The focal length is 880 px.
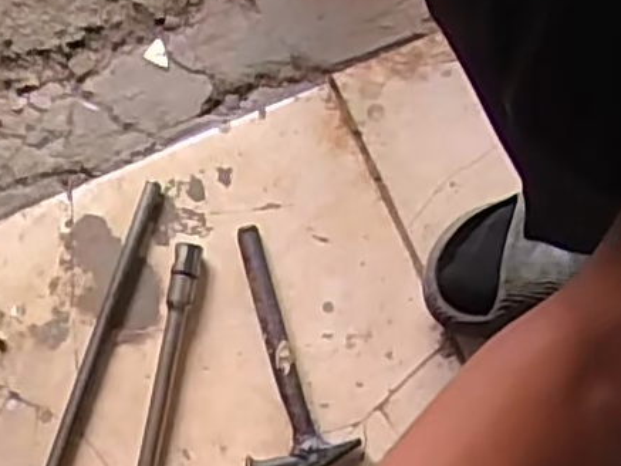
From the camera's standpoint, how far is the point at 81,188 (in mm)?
754

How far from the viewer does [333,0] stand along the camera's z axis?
78.3 cm

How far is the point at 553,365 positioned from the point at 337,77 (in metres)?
0.453

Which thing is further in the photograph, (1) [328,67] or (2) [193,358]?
(1) [328,67]

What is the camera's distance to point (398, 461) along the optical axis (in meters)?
0.384

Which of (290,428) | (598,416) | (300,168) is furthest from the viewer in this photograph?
(300,168)

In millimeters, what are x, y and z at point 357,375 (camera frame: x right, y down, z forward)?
(37, 112, 680)

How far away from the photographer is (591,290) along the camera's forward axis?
1.161 ft

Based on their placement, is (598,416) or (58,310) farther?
(58,310)

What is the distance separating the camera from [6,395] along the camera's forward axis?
70.5 centimetres

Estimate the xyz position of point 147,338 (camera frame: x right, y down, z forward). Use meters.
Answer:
(-0.131, 0.085, 0.708)

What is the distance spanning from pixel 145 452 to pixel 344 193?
26.1 centimetres

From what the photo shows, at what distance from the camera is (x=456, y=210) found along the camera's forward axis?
0.701m

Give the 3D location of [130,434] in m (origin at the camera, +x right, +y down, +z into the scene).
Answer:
(-0.141, 0.157, 0.686)

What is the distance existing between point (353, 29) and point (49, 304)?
0.347 m

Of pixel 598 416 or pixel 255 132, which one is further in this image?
pixel 255 132

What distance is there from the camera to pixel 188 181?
2.439 ft

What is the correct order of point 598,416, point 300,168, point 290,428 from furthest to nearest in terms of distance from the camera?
1. point 300,168
2. point 290,428
3. point 598,416

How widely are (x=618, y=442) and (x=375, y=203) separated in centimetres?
37.0

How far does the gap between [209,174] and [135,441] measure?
226 millimetres

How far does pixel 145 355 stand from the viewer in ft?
2.307

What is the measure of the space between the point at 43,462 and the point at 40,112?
0.303 meters

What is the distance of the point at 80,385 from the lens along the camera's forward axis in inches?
27.58
